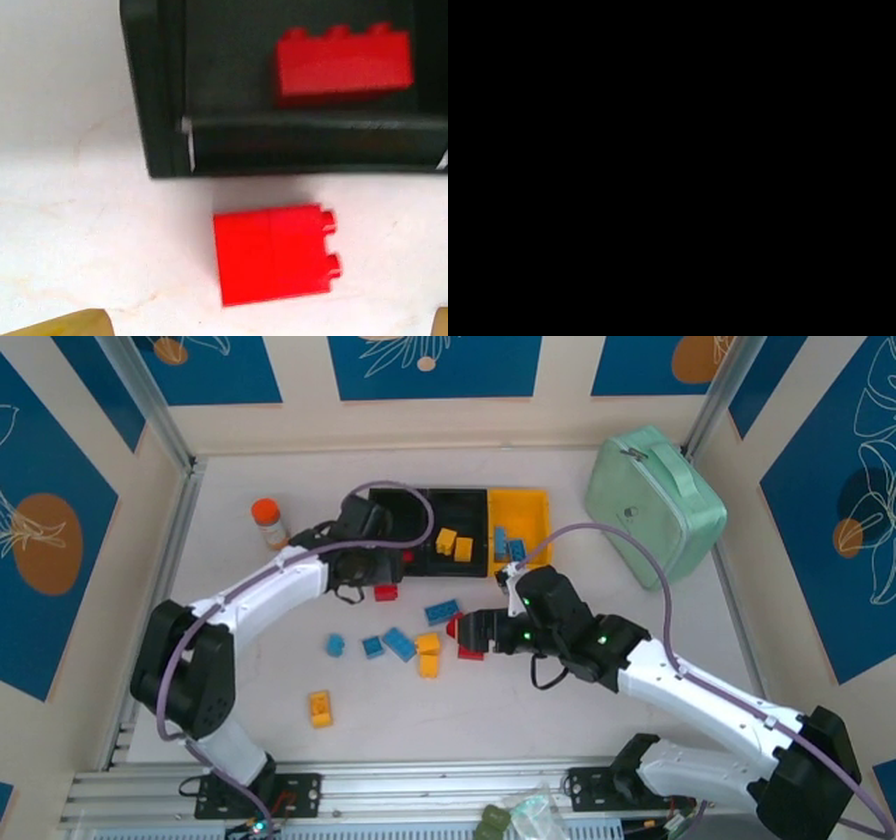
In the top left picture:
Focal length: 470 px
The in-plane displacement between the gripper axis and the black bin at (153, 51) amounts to 31 mm to the left and 44 mm up.
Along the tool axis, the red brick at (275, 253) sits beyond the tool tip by 62 mm.
